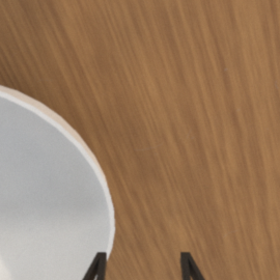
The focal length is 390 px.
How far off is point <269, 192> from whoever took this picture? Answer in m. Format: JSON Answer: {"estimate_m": 0.322}
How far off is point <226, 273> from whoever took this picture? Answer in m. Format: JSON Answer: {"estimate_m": 0.363}
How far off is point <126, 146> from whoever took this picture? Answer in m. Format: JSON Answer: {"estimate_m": 0.306}
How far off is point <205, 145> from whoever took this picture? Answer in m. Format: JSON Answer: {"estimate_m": 0.304}
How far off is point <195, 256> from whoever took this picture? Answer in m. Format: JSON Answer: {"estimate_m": 0.354}
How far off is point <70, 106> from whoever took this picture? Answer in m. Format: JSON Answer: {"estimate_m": 0.292}
